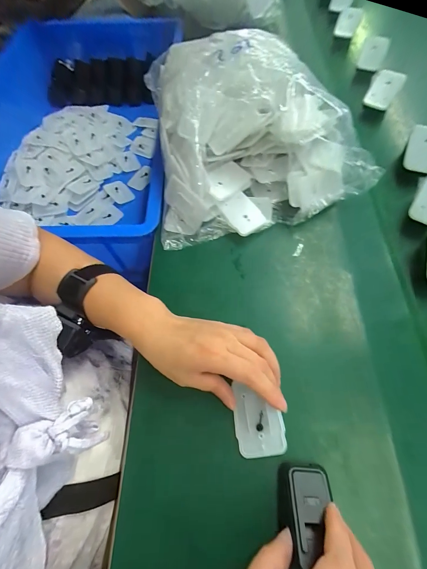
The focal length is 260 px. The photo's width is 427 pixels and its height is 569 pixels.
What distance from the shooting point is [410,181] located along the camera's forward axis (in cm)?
35.7

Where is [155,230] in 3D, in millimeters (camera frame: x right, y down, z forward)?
(-77, -71, 342)

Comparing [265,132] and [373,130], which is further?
[373,130]

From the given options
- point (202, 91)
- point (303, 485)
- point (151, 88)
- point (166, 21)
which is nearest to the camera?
point (303, 485)

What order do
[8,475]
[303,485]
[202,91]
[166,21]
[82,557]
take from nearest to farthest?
[8,475], [303,485], [82,557], [202,91], [166,21]

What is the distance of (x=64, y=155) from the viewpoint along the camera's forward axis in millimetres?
549

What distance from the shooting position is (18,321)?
0.18m

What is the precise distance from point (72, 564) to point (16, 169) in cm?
61.1

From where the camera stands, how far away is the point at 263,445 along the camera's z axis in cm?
24.0

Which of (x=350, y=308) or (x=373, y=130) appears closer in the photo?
(x=350, y=308)

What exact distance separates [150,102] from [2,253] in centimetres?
55.3

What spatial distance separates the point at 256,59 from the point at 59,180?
0.43 metres

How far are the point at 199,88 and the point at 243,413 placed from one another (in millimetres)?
371

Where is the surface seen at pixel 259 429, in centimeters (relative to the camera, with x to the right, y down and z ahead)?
(4.4, 13.8, 24.5)

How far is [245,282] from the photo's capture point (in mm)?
311

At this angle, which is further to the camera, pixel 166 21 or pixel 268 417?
pixel 166 21

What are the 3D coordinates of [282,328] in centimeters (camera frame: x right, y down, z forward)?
(7.6, 4.9, 28.5)

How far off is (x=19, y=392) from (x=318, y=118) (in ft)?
1.25

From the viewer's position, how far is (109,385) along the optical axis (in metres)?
0.30

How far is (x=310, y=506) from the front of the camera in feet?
0.65

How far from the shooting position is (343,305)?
287 mm

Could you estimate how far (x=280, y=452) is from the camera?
236 millimetres

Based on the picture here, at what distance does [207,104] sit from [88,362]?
336 mm
